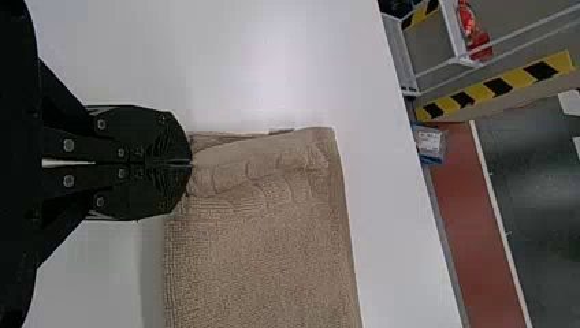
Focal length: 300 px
Operator: How far does the spot at pixel (530, 205) lie from the point of view of this shot?
Robot: about 3.060 m
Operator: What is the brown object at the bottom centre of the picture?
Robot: It is a folded towel.
Operator: How far away from the viewer does the towel at (267, 252) sit?
Robot: about 0.249 m
Operator: Order the spot at pixel (417, 290) and the spot at pixel (126, 62) by distance to the camera: which is closest?
Robot: the spot at pixel (126, 62)
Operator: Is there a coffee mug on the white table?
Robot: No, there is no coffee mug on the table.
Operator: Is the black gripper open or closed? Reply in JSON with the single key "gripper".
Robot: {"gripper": "closed"}
